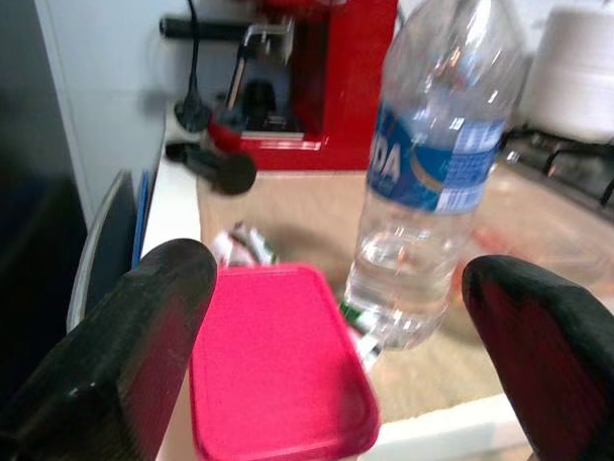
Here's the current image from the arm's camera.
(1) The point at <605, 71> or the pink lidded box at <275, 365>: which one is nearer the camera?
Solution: the pink lidded box at <275, 365>
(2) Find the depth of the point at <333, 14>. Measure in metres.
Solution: 0.419 metres
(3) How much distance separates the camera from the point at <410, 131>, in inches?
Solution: 7.1 inches
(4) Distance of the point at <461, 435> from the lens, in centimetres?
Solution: 23.2 centimetres
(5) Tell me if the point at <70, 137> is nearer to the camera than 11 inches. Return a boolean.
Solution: false
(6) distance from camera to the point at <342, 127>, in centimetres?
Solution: 48.2 centimetres
